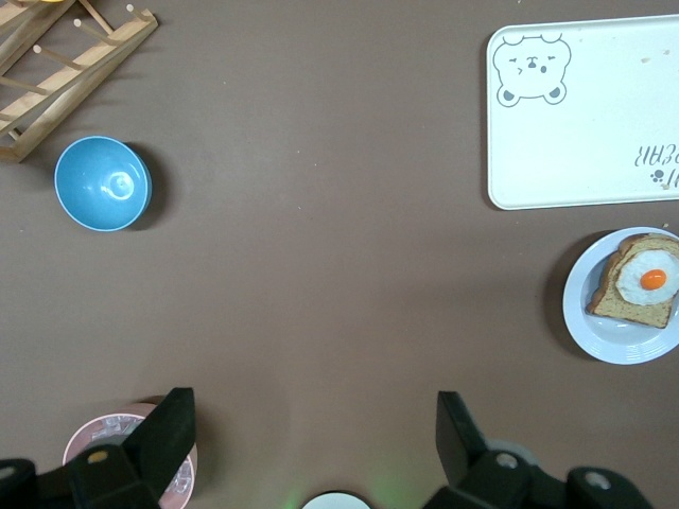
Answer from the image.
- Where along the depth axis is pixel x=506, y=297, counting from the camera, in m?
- 0.666 metres.
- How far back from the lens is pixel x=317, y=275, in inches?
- 26.0 inches.
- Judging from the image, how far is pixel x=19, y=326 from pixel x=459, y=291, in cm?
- 72.5 centimetres.
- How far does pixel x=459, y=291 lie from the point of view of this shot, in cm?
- 66.4 centimetres.
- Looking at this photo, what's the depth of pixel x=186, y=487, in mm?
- 655 millimetres.
